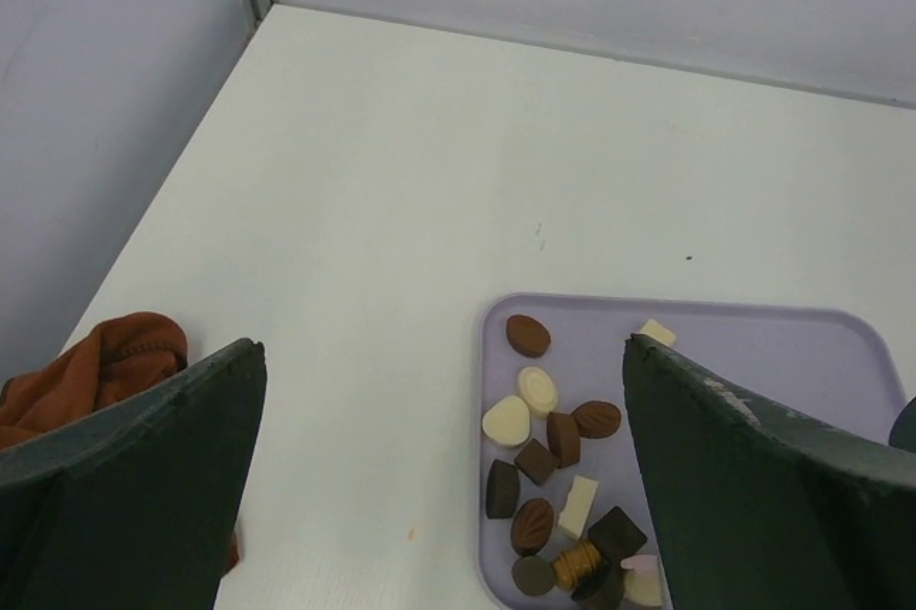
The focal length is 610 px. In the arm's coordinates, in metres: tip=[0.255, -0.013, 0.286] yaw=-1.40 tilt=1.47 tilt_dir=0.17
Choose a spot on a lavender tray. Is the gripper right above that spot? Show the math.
Lavender tray: pixel (806, 355)
Spot straight below the gripper: (437, 546)
Offset right in the picture ≈ 0.277 m
Offset up in the picture ≈ 0.132 m
Picture right, in the arm's axes = (cos(yaw), sin(yaw)) = (cos(-1.40), sin(-1.40)) = (0.170, -0.985)
Picture up, in the arm's axes = (-sin(yaw), cos(yaw)) = (0.985, 0.170)
Move = offset right · picture right + offset up · picture up = 0.277 · (0.170, -0.985) + 0.132 · (0.985, 0.170) = (0.177, -0.250) m
New position = tip + move = (0.255, -0.013) + (0.177, -0.250) = (0.432, -0.263) m
Length of the move = √(0.177² + (-0.250)²) = 0.306 m
Lined up (within 0.02 m)? 0.306 ≥ 0.02, so no
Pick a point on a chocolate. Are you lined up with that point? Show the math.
Chocolate: pixel (501, 493)
Spot straight below the gripper: (437, 546)
Offset right in the picture ≈ 0.039 m
Offset up in the picture ≈ 0.028 m
Picture right, in the arm's axes = (cos(yaw), sin(yaw)) = (cos(-1.40), sin(-1.40)) = (0.170, -0.985)
Picture up, in the arm's axes = (-sin(yaw), cos(yaw)) = (0.985, 0.170)
Move = offset right · picture right + offset up · picture up = 0.039 · (0.170, -0.985) + 0.028 · (0.985, 0.170) = (0.034, -0.034) m
New position = tip + move = (0.255, -0.013) + (0.034, -0.034) = (0.289, -0.047) m
Length of the move = √(0.034² + (-0.034)²) = 0.048 m
Lined up (within 0.02 m)? 0.048 ≥ 0.02, so no
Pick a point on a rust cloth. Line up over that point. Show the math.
Rust cloth: pixel (130, 354)
Spot straight below the gripper: (437, 546)
Offset right in the picture ≈ -0.200 m
Offset up in the picture ≈ 0.107 m
Picture right, in the arm's axes = (cos(yaw), sin(yaw)) = (cos(-1.40), sin(-1.40)) = (0.170, -0.985)
Picture up, in the arm's axes = (-sin(yaw), cos(yaw)) = (0.985, 0.170)
Move = offset right · picture right + offset up · picture up = -0.200 · (0.170, -0.985) + 0.107 · (0.985, 0.170) = (0.071, 0.215) m
New position = tip + move = (0.255, -0.013) + (0.071, 0.215) = (0.326, 0.202) m
Length of the move = √(0.071² + 0.215²) = 0.226 m
Already lined up (within 0.02 m)? 0.226 ≥ 0.02, so no
